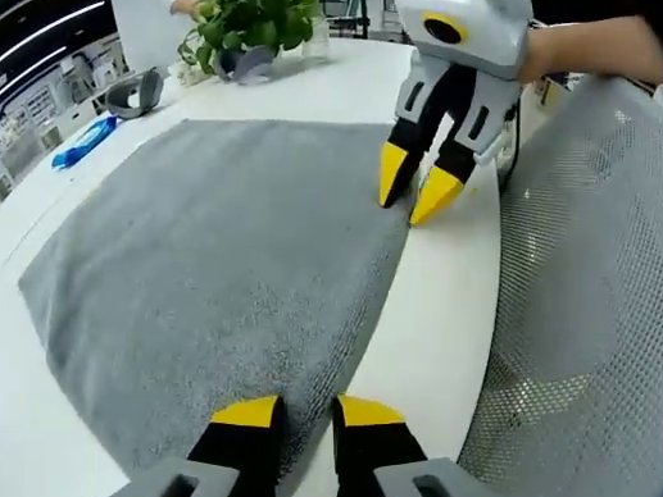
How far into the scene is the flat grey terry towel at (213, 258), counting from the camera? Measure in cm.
17.0
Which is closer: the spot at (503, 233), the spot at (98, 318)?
spot at (98, 318)
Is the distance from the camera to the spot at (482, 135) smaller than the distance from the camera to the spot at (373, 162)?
Yes
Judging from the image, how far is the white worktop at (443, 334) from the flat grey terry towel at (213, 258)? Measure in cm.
15.2
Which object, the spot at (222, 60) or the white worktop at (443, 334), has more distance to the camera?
spot at (222, 60)
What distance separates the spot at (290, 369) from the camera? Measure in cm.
12.5
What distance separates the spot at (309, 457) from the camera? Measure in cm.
9.7
